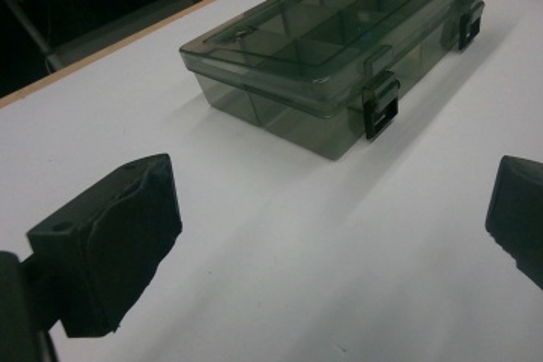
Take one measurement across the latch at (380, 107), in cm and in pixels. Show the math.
Real size ≈ 3.3 cm
Edges: (380, 73), (380, 131)
Apparent size = 131 − 73 = 58 px
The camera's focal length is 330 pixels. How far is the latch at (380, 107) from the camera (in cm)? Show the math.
Depth = focal length × real size / apparent size = 330 × 3.3 / 58 = 18.8 cm
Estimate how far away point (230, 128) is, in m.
0.23
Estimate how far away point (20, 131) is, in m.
0.28
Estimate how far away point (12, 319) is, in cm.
4.7
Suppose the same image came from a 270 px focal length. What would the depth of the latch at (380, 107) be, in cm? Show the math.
Depth = focal length × real size / apparent size = 270 × 3.3 / 58 = 15.4 cm
